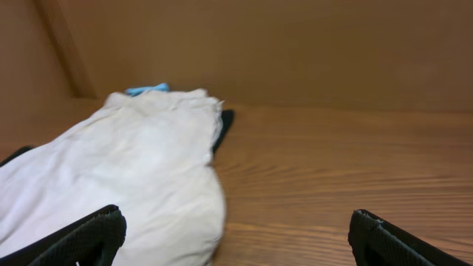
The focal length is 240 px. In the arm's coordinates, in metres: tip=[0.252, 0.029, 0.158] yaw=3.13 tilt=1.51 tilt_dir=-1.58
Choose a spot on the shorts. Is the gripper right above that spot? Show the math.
Shorts: at (126, 170)
Spot straight below the gripper: below the picture
Error right in the picture ≈ -0.153 m
Error up in the picture ≈ 0.198 m
Picture right, in the arm's axes = (cos(yaw), sin(yaw)) = (cos(3.13), sin(3.13)) = (-1.000, 0.012)
Picture up, in the arm's axes = (-sin(yaw), cos(yaw)) = (-0.012, -1.000)
Move = error right × picture right + error up × picture up = -0.153 × (-1.000, 0.012) + 0.198 × (-0.012, -1.000) = (0.151, -0.200) m
Target = tip + move = (0.252, 0.029) + (0.151, -0.200) = (0.403, -0.171) m
Distance to move = √(0.151² + (-0.200)²) = 0.251 m
Lined up (within 0.02 m)? 0.251 ≥ 0.02, so no
